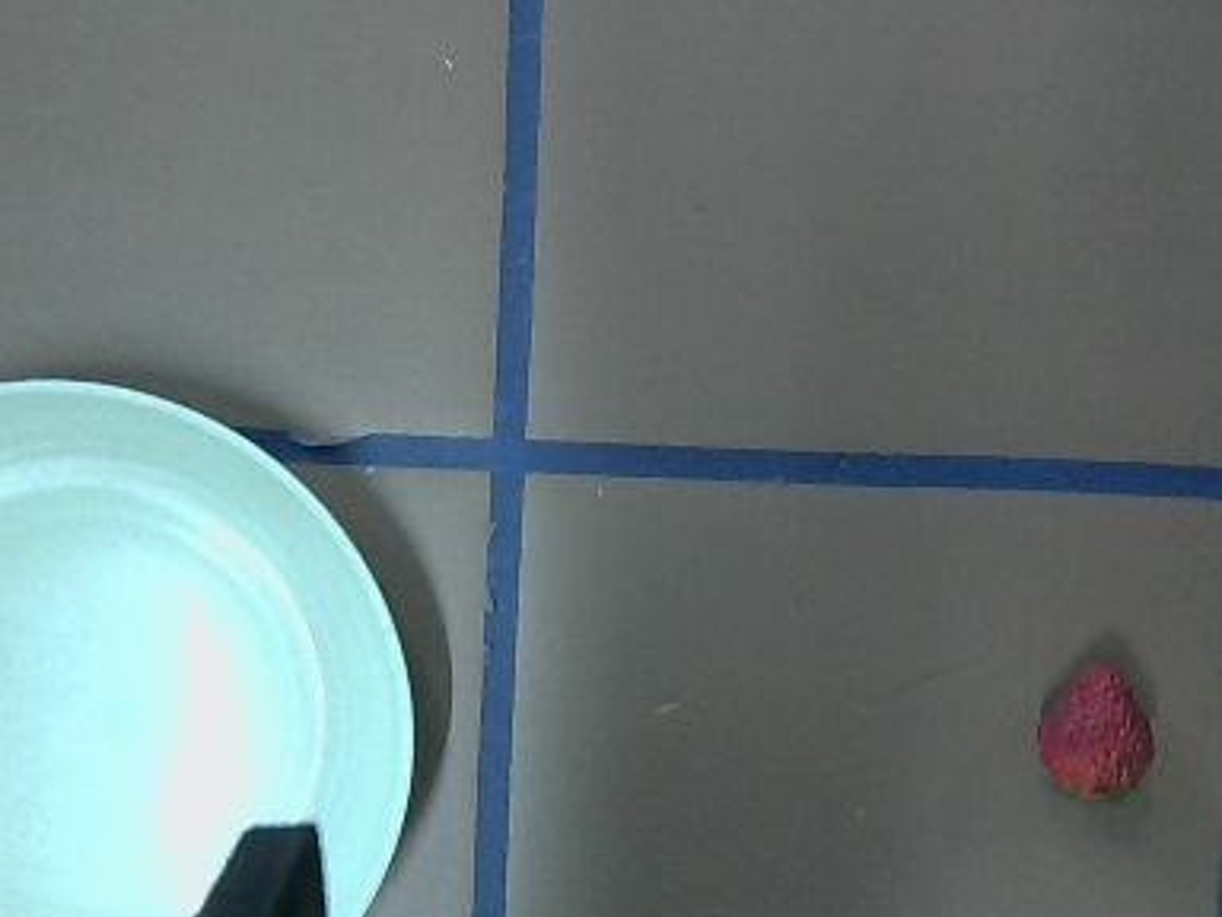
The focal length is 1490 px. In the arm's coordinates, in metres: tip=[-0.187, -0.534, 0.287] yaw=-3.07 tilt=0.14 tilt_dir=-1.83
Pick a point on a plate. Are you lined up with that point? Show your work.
Plate: pixel (46, 702)
Where the gripper would land: (680, 556)
Offset right in the image: about -0.187 m
Offset up in the image: about -0.039 m
Image right, in the arm's axes = (cos(yaw), sin(yaw)) = (cos(-3.07), sin(-3.07)) = (-0.997, -0.072)
Image up, in the arm's axes = (-sin(yaw), cos(yaw)) = (0.072, -0.997)
Move = offset right * image right + offset up * image up = -0.187 * (-0.997, -0.072) + (-0.039) * (0.072, -0.997) = (0.184, 0.052) m
New position = tip + move = (-0.187, -0.534) + (0.184, 0.052) = (-0.003, -0.482) m
Distance to move = sqrt(0.184^2 + 0.052^2) = 0.191 m
Lined up (within 0.02 m)? 0.191 >= 0.02, so no
